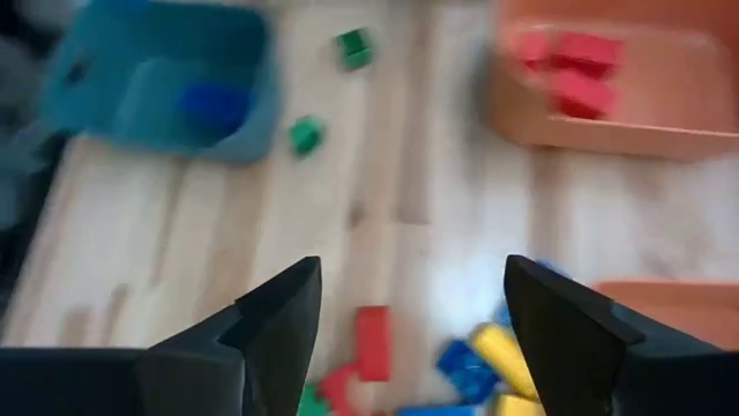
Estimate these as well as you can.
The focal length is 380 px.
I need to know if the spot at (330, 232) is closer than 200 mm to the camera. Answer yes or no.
No.
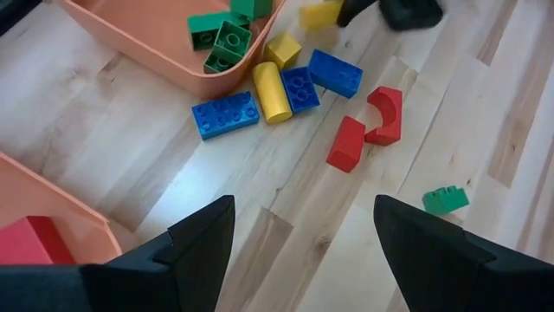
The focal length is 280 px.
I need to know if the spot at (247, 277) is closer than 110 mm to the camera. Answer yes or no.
No.
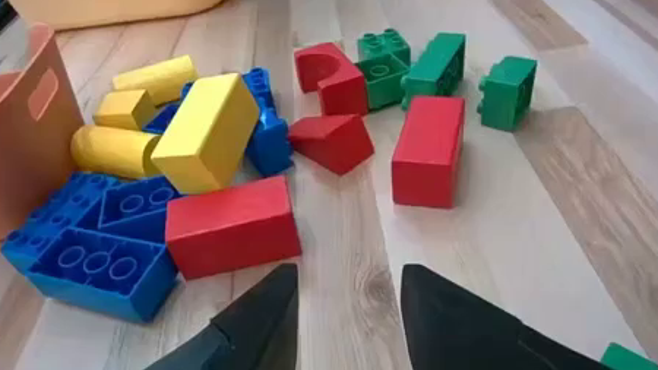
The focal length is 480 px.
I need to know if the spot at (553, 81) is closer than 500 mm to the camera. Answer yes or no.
Yes.
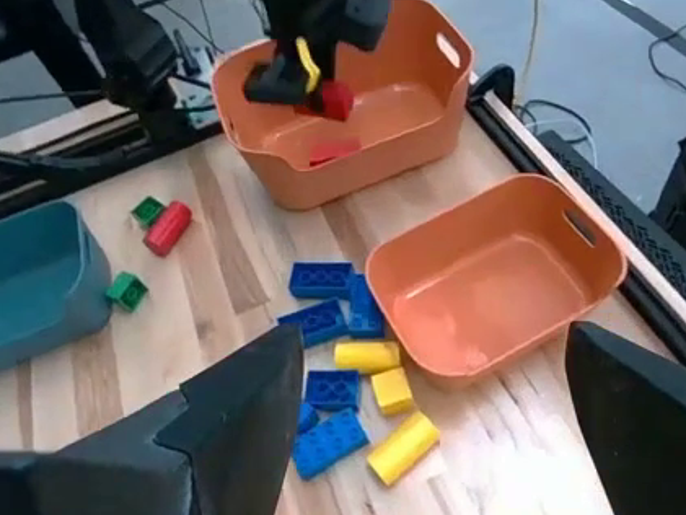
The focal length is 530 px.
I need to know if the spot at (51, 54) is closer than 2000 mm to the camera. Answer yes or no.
Yes.
